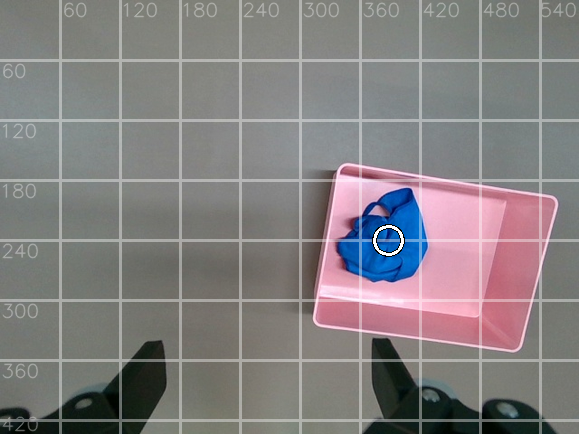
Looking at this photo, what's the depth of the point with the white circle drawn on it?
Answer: about 0.564 m
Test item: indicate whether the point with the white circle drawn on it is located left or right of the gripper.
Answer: right
